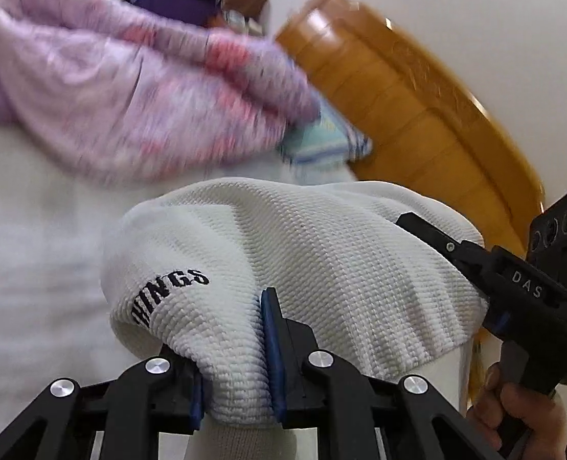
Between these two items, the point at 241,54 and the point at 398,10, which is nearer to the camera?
the point at 241,54

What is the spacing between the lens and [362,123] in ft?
3.937

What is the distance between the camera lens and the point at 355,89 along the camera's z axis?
1.214 m

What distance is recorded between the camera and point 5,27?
1.250 feet

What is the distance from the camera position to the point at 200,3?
1.542 meters

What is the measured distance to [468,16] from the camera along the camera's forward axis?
35.70 inches

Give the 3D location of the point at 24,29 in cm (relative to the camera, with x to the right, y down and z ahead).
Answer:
(-59.1, -48.4, 42.6)

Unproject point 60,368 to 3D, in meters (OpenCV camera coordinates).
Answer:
(-0.313, 0.207, 0.333)

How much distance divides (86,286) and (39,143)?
34.7 cm

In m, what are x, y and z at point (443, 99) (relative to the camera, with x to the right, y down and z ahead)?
(0.629, -0.485, 1.009)

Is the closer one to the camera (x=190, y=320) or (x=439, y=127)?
(x=190, y=320)

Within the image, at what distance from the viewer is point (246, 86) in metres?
0.761

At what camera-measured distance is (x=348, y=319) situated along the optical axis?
121 mm

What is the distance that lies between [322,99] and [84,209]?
3.634 feet

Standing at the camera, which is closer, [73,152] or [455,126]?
[73,152]

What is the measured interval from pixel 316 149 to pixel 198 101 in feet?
1.624

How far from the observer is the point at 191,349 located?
0.081 meters

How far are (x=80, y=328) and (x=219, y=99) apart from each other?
0.596m

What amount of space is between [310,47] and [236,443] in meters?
1.615

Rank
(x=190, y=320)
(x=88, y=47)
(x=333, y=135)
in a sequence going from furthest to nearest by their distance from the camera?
(x=333, y=135)
(x=88, y=47)
(x=190, y=320)

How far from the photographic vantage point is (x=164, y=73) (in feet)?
2.170

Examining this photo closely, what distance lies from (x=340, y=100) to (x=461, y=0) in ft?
2.554

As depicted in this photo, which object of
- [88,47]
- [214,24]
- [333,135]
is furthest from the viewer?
[214,24]
